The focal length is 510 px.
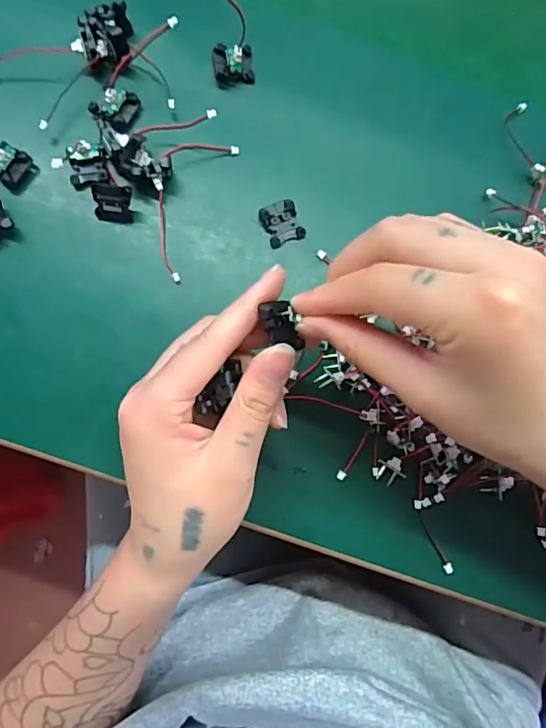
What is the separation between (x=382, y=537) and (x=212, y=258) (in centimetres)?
18.3

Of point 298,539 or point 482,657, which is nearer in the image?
point 298,539

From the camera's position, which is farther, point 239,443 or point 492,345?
point 239,443

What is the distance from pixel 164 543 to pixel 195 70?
271 millimetres

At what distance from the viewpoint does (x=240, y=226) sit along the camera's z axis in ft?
0.980

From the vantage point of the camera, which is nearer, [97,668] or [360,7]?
[97,668]

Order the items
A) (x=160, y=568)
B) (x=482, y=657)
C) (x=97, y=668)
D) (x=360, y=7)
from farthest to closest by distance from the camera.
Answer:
(x=482, y=657) → (x=360, y=7) → (x=97, y=668) → (x=160, y=568)

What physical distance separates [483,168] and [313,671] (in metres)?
0.332

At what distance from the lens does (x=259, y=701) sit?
31.5 cm

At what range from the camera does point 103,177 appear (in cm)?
29.3

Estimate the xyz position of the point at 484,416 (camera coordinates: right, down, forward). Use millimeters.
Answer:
(75, 19, 181)

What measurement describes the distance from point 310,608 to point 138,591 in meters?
0.193

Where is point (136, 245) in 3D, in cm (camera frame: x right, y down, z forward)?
(-7.8, -6.8, 29.4)

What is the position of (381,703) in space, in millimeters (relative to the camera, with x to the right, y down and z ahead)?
(67, 211, 318)

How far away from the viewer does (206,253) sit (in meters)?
0.294

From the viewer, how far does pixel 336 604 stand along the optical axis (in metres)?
0.397

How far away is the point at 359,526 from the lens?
28.3 centimetres

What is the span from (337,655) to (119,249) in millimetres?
319

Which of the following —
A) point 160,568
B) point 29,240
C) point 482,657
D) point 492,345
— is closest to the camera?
point 492,345

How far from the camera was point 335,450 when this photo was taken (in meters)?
0.285

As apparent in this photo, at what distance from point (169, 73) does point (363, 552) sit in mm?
301

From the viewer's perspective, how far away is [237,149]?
11.82 inches

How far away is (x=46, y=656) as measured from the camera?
0.274m
